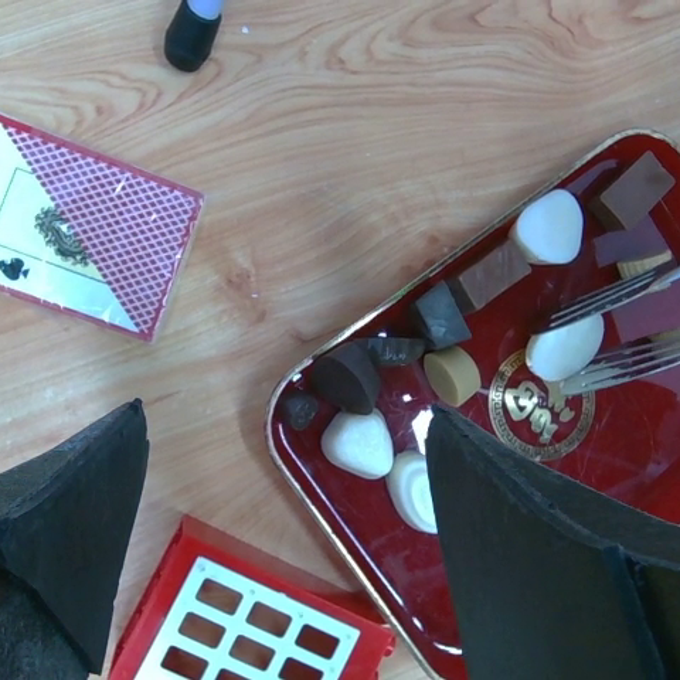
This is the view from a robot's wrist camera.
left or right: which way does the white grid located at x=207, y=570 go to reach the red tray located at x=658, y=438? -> Right.
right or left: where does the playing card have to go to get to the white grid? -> Right.
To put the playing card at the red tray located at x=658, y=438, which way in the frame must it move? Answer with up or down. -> Down.
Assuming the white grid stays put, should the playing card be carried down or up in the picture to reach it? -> Down.
